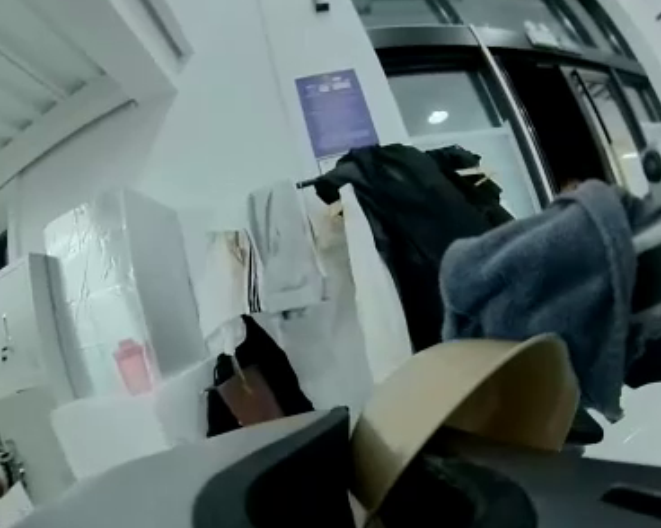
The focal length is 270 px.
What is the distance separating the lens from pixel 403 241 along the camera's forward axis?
2.406 feet

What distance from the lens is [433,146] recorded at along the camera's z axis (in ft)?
5.091

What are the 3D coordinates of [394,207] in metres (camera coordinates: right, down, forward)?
(0.180, -0.163, 0.753)

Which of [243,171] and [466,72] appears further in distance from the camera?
[466,72]

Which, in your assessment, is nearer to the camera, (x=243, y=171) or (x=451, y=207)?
(x=451, y=207)

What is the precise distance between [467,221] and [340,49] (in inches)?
45.77

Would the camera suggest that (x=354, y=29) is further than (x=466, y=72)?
No

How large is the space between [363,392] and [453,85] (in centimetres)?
209.1

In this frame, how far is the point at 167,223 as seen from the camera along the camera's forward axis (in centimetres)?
102.4

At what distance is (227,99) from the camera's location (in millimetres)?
1174

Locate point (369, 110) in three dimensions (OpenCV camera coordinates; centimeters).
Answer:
(16.9, -71.2, 115.8)

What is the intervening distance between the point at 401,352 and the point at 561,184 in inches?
69.94

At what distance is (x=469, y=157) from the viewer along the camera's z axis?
849 mm

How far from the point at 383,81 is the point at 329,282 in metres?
1.007

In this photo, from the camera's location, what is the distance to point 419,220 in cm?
72.2

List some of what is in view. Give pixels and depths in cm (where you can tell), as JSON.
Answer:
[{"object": "bowl", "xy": [480, 410], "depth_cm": 11.5}, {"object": "cloth", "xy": [543, 284]}]

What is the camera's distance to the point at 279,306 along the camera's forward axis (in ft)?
2.528

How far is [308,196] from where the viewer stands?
40.64 inches
